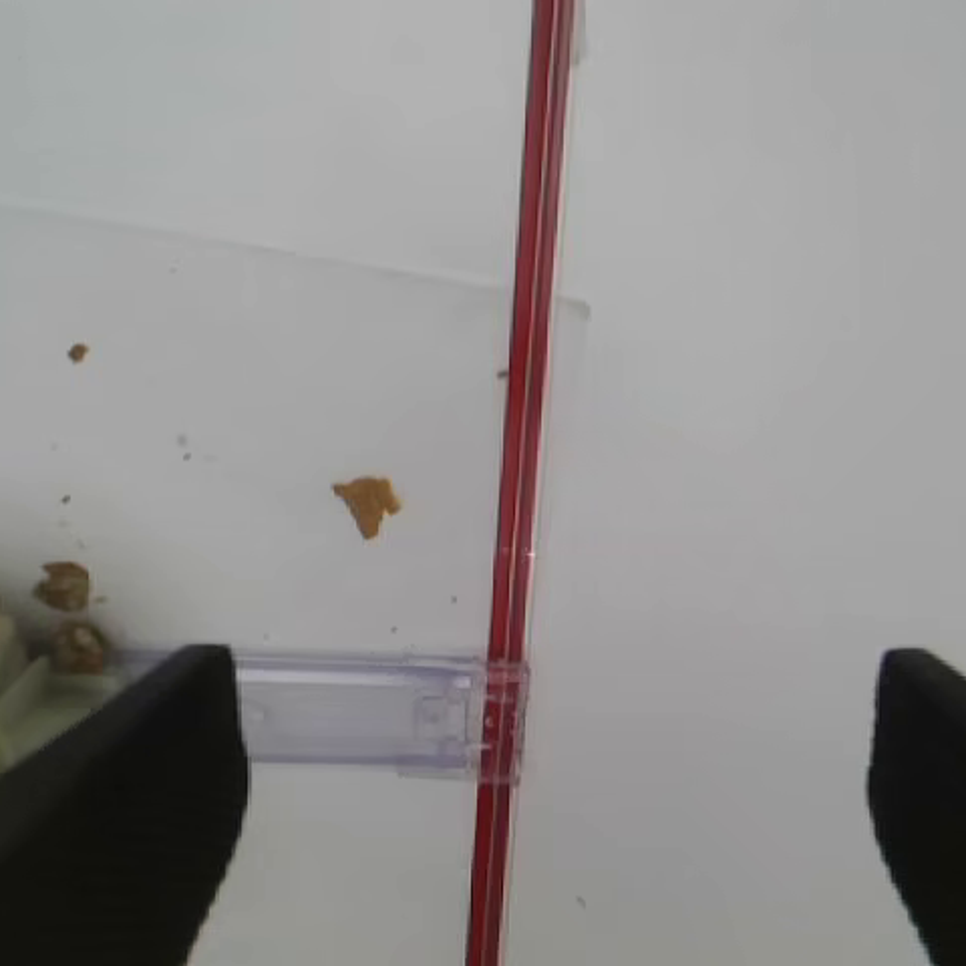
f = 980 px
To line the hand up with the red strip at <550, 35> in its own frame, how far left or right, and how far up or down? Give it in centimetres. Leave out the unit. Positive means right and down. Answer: -0.1, -8.1
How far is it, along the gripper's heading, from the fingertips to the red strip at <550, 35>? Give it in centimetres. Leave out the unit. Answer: 17.8
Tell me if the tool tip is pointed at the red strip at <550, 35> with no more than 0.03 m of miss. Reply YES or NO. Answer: NO.
